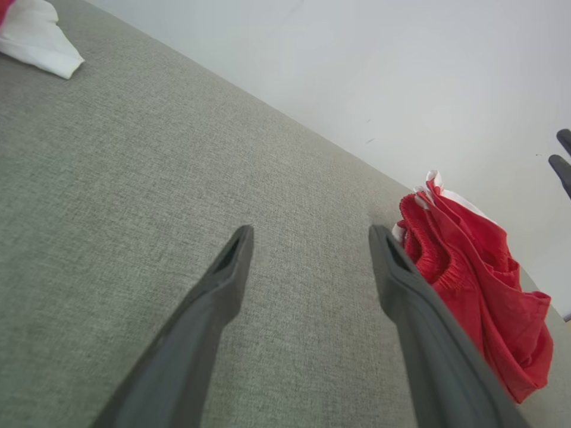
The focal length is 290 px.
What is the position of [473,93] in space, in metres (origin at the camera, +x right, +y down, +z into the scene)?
(0.387, -0.249, 0.560)

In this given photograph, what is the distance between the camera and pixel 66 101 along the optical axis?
18.5 centimetres

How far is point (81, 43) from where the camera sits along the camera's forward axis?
0.243 m

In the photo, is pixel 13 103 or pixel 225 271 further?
pixel 13 103

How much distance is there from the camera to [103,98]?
20.5 cm

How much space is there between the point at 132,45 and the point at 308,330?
12.50 inches

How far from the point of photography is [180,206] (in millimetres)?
178

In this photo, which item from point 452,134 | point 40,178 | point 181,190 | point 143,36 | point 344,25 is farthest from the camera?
point 452,134

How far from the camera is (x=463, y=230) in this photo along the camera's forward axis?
0.228 meters

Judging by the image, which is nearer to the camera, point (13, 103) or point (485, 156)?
point (13, 103)

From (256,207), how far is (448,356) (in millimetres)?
166

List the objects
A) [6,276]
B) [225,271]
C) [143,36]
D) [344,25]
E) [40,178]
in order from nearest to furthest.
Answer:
[225,271], [6,276], [40,178], [143,36], [344,25]

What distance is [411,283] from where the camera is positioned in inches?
2.96

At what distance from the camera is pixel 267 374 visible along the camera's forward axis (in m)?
0.146

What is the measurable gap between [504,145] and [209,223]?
2.424 ft

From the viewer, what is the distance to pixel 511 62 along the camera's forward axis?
521 millimetres

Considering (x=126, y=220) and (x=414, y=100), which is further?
(x=414, y=100)

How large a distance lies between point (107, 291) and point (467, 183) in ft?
2.588

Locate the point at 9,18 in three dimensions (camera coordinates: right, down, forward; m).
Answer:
(-0.191, -0.135, 0.194)

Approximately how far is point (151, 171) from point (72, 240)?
6.3cm

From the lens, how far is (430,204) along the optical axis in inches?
9.51

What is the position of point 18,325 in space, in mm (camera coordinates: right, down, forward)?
(-100, 42, 110)
